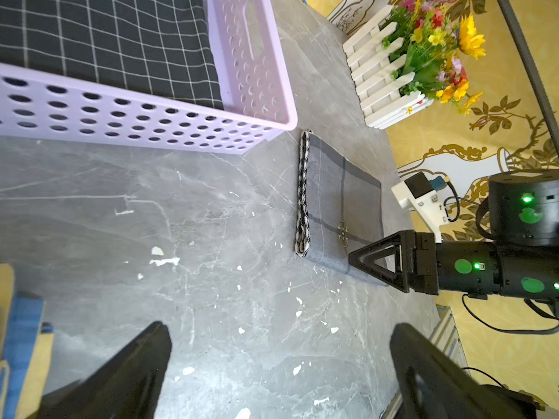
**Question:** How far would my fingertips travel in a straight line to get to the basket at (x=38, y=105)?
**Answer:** 17.4 centimeters

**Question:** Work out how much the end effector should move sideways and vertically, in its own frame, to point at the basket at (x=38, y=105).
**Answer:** left by 13.5 centimeters, up by 7.4 centimeters

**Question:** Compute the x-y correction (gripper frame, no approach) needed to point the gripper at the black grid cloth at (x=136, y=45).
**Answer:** left by 11.6 centimeters, up by 10.9 centimeters

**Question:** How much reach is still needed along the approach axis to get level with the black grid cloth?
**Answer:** 16.4 centimeters

